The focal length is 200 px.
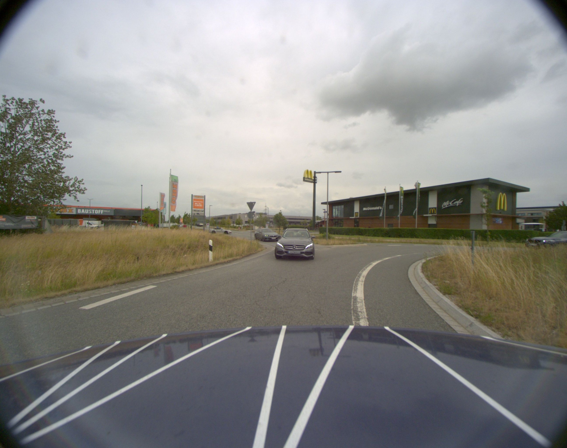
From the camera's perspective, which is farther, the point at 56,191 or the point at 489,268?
the point at 56,191

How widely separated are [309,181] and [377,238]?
40876 millimetres

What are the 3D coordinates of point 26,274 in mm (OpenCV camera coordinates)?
(-8159, 1512, 6290)

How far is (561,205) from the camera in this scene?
3523 cm

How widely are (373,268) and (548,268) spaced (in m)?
4.49

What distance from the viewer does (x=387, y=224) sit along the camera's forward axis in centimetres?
4641

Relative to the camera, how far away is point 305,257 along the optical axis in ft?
30.1

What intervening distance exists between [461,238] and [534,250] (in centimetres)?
2338

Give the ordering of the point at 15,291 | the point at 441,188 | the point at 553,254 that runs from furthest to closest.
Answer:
the point at 441,188, the point at 553,254, the point at 15,291

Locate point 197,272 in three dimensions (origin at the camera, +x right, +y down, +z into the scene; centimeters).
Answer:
(-320, 168, 732)

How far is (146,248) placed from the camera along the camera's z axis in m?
10.1

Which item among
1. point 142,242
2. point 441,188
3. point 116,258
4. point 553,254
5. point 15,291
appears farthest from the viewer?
point 441,188

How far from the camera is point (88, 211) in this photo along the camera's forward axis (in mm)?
78755

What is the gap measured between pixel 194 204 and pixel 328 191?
2643cm

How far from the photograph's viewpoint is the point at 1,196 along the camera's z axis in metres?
12.8

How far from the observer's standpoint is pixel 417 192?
40.1 m

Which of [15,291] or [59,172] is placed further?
[59,172]

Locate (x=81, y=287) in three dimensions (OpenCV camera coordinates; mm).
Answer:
(-5304, 1609, 5211)

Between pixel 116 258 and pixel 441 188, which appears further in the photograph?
pixel 441 188

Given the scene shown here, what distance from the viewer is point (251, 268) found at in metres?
7.88

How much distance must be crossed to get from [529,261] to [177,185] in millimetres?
33614

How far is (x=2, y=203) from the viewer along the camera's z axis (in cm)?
1355

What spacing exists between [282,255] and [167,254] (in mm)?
6157
